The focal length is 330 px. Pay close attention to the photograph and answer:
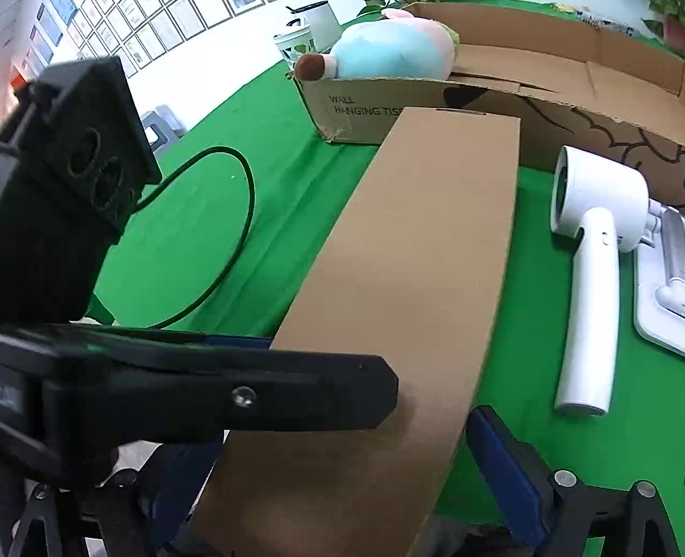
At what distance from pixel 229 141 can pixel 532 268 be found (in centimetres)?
38.3

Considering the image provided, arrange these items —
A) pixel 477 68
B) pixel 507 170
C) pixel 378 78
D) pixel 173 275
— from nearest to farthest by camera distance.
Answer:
pixel 507 170, pixel 378 78, pixel 173 275, pixel 477 68

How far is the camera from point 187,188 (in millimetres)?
354

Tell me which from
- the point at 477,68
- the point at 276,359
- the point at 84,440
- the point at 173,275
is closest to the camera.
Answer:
the point at 84,440

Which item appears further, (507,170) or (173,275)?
(173,275)

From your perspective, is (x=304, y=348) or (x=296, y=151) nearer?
(x=304, y=348)

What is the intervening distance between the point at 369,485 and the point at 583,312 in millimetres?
124

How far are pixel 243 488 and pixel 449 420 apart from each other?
0.270 feet

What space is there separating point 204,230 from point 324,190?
0.119 metres

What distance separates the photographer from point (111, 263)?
0.331 meters

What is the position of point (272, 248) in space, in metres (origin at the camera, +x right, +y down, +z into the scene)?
(-0.053, -0.024, 0.243)

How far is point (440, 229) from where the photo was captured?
143mm

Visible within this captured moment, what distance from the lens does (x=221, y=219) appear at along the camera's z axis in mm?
288

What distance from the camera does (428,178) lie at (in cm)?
16.2

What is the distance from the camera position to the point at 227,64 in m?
1.687

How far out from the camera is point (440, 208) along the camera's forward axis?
149 millimetres

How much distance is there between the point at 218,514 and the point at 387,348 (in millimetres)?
97

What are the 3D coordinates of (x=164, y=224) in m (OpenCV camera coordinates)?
(-0.198, -0.065, 0.325)

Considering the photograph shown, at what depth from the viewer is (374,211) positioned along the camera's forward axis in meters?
0.159

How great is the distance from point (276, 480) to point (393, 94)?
0.837ft

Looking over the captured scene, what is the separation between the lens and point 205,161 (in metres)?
0.381

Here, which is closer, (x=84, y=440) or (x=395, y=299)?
(x=84, y=440)

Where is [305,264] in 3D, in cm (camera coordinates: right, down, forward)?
(-2.5, -1.0, 22.3)
